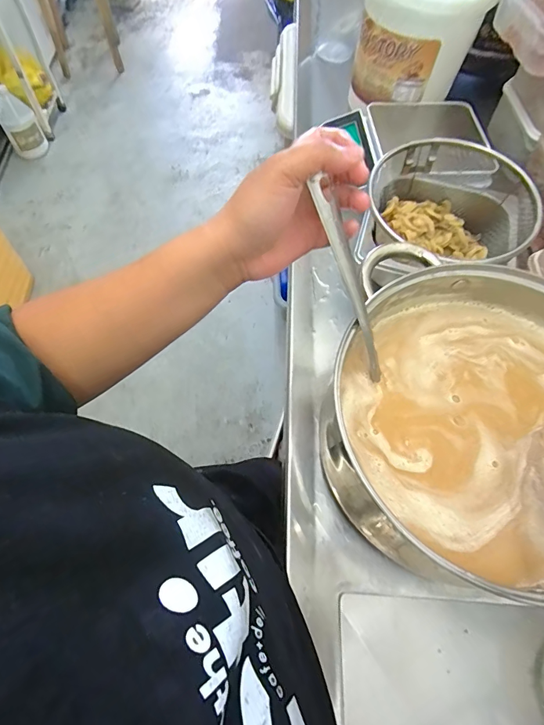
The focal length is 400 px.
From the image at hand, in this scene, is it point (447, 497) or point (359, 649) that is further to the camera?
point (359, 649)

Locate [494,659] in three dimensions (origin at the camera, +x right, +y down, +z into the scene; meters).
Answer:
(0.275, 0.369, 0.516)

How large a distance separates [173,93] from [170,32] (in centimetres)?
55.1

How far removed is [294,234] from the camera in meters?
0.30

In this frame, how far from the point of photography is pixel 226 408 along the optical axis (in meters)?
1.31

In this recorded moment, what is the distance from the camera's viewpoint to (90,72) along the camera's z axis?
1901 millimetres

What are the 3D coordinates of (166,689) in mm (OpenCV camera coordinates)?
(-39, 120, 146)

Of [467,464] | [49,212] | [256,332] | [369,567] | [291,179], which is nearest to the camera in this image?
[291,179]

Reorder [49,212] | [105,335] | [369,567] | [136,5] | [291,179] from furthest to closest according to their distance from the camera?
[136,5]
[49,212]
[369,567]
[105,335]
[291,179]

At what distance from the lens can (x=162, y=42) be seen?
79.75 inches

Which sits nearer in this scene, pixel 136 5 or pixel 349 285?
pixel 349 285

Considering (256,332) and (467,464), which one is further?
(256,332)

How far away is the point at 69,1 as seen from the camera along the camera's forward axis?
6.201 feet

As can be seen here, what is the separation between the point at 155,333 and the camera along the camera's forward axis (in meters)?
0.30

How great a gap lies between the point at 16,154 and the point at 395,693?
82.02 inches

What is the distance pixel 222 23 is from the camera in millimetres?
2066

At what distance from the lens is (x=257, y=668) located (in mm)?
191

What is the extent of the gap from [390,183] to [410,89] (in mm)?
191

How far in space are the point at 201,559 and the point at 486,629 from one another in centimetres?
50.1

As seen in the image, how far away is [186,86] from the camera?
6.188 feet

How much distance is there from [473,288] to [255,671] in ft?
1.10

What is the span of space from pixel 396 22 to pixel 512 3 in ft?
0.42

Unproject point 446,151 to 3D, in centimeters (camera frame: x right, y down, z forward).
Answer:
(20.1, -24.6, 48.4)
